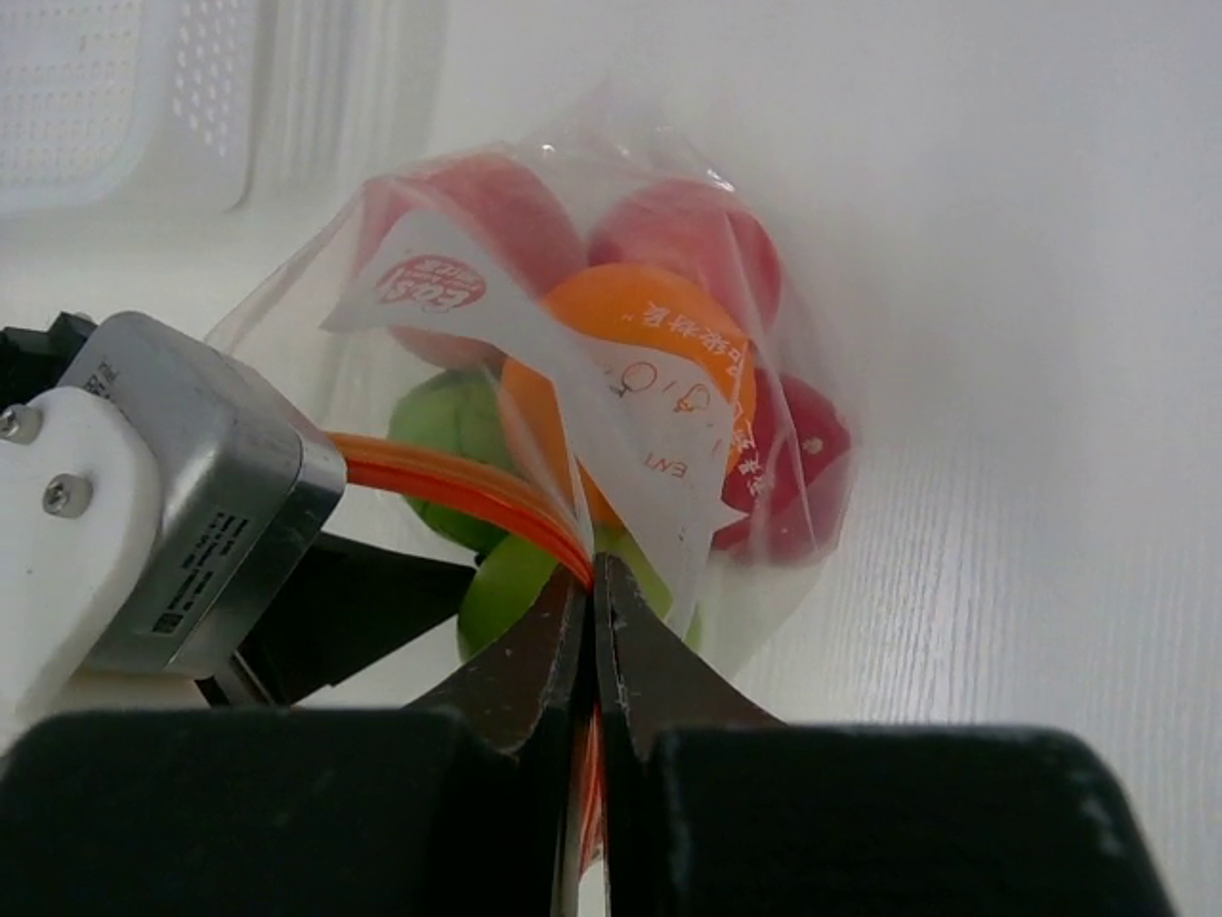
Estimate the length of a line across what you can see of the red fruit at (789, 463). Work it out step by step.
Real span ≈ 7.7 cm
Edges: (770, 560), (806, 384)
Span in the image = sqrt((806 - 770)^2 + (560 - 384)^2) = 180 px
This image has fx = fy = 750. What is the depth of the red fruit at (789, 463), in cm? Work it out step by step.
Distance from the camera = focal length * real span / span in the image = 750 * 7.7 / 180 = 32.1 cm
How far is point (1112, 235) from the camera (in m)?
0.305
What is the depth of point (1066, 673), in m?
0.302
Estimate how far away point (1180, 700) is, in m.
0.293
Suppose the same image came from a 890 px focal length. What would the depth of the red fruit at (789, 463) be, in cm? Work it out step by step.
Distance from the camera = focal length * real span / span in the image = 890 * 7.7 / 180 = 38.1 cm
